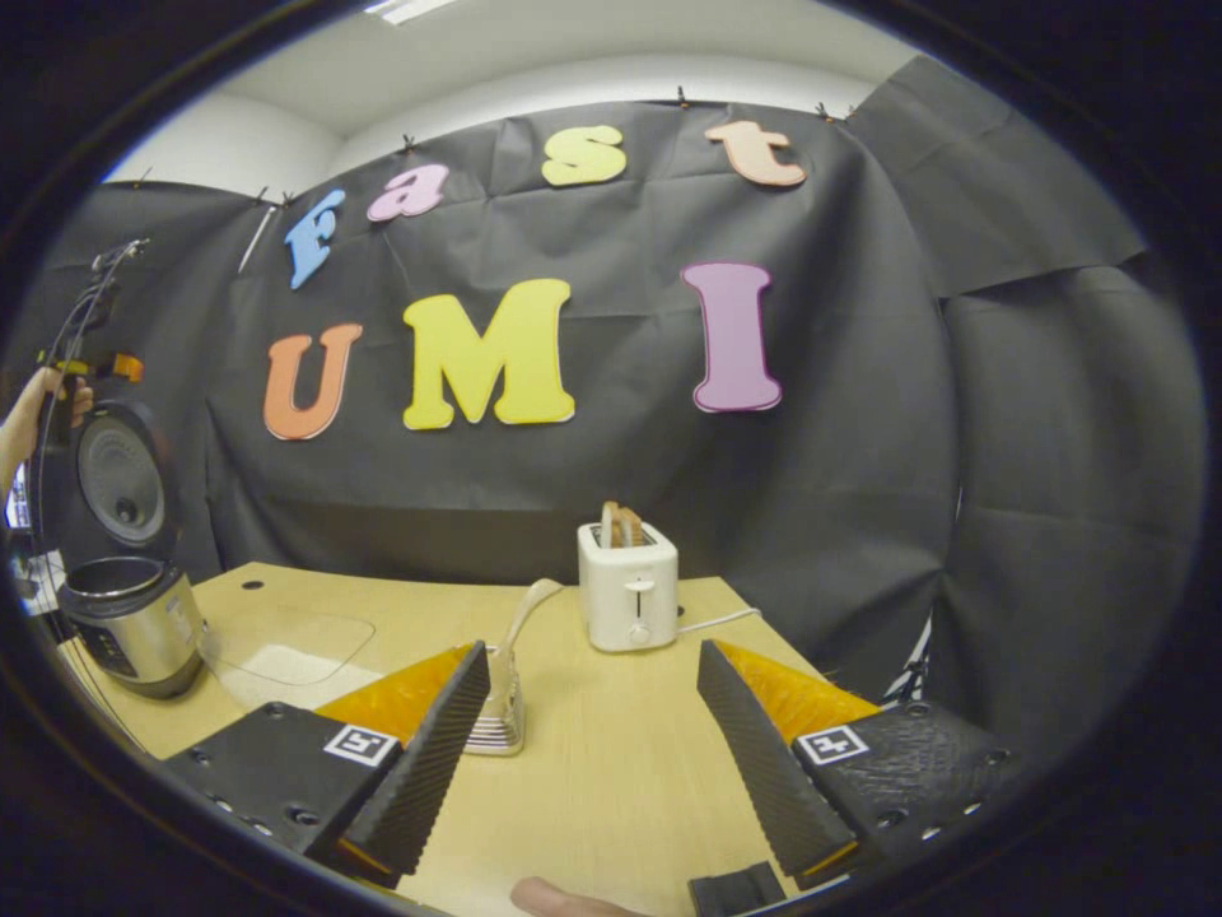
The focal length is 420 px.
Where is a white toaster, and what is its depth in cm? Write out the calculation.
Pixel: (629, 575)
Endpoints: (579, 588), (676, 586)
Span in the image = sqrt((676 - 579)^2 + (588 - 586)^2) = 97 px
Actual span: about 12.5 cm
Depth = focal length * actual span / span in the image = 420 * 12.5 / 97 = 54.1 cm
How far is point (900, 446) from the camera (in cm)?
59.7
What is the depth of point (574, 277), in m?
0.697
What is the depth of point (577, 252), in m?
0.693
